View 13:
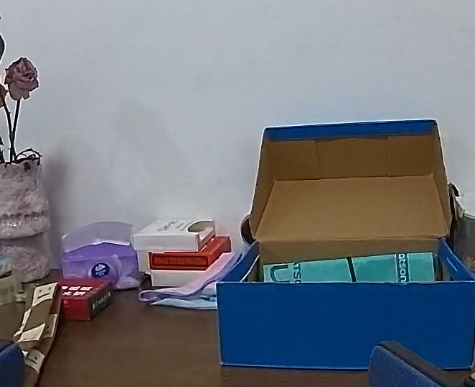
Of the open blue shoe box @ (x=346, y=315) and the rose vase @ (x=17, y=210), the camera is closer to the open blue shoe box.
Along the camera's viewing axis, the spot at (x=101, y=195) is 1.052m out.
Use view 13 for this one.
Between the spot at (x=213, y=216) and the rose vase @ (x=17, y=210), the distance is 0.372m.
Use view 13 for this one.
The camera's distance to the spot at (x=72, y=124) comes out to 1.055m.
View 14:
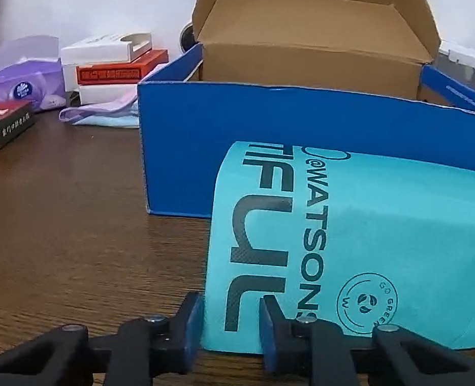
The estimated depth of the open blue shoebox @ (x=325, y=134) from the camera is 0.233m.
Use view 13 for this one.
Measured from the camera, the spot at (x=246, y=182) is 0.984m away.
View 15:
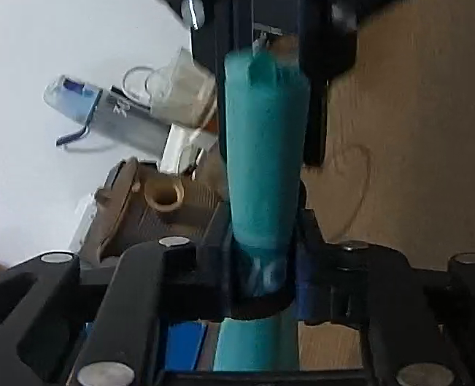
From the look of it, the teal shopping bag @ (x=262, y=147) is 0.110m from the camera.
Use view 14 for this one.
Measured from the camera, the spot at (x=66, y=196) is 0.294m away.
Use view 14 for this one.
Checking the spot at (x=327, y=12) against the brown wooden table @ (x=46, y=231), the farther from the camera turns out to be the spot at (x=327, y=12).
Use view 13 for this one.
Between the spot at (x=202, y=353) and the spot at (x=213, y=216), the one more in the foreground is the spot at (x=202, y=353).
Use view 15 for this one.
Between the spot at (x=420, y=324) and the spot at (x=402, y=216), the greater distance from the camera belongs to the spot at (x=402, y=216).
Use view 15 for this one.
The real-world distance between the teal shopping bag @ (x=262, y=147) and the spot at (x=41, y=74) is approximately 0.856m.
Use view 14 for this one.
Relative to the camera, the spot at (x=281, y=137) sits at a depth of 0.237m.
